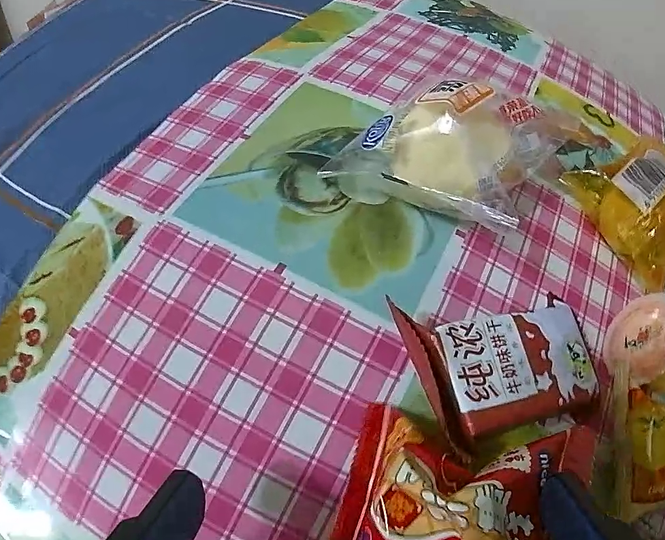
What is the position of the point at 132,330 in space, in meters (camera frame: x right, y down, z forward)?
(-0.079, 0.020, 0.149)

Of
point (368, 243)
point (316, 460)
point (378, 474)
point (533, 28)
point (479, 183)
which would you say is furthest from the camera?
point (533, 28)

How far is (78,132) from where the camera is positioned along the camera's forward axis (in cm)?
20.5

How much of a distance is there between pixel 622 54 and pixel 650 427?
344 mm

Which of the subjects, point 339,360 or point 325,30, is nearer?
point 339,360

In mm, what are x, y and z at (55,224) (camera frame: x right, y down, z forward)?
(-135, -29, 172)

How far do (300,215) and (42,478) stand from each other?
152mm

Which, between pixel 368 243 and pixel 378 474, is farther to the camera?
pixel 368 243

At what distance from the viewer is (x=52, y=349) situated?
0.466 ft

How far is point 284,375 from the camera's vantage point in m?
0.146

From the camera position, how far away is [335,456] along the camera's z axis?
13.3 cm

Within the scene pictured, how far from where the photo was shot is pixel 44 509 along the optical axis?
0.110 m

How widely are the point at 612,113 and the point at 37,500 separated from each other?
0.412m

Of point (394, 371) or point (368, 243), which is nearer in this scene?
point (394, 371)

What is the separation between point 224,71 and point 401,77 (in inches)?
4.22

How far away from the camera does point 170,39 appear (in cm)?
25.8

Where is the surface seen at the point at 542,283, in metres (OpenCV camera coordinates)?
(0.097, 0.003, 0.177)

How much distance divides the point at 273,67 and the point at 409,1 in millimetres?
155

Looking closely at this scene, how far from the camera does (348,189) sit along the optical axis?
19.1 cm

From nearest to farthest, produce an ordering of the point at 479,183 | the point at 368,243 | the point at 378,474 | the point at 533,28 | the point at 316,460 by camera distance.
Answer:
the point at 378,474 → the point at 316,460 → the point at 479,183 → the point at 368,243 → the point at 533,28

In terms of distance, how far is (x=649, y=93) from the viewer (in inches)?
11.29

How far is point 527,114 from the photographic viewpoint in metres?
0.164

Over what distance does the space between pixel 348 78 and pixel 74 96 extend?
0.179 meters
